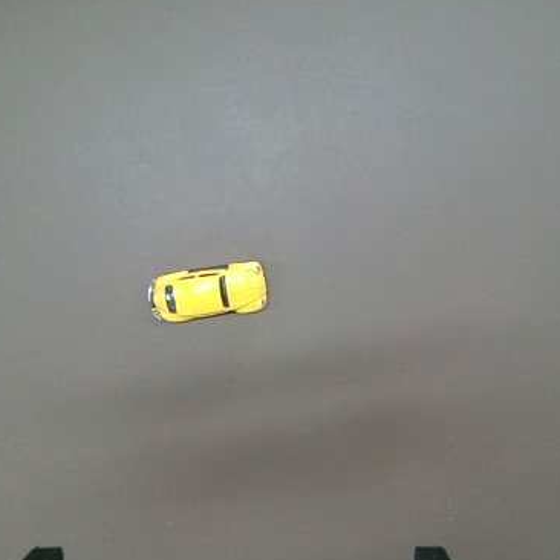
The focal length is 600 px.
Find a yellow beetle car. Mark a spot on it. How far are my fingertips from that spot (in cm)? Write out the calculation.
Where the fingertips would meet: pixel (241, 556), depth ≈ 16.4 cm
Yellow beetle car: pixel (224, 288), depth ≈ 54.2 cm
Ahead = object depth - fingertip depth = 54.2 - 16.4 = 37.8 cm
Right of the fingertips ≈ -3.9 cm
Down from the fingertips ≈ -10.3 cm
Total distance = sqrt(ahead^2 + right^2 + down^2) = sqrt(37.8^2 + (-3.9)^2 + (-10.3)^2) = 39.4 cm
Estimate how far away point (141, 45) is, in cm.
53.1
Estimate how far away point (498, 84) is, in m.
0.540
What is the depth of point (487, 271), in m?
0.570
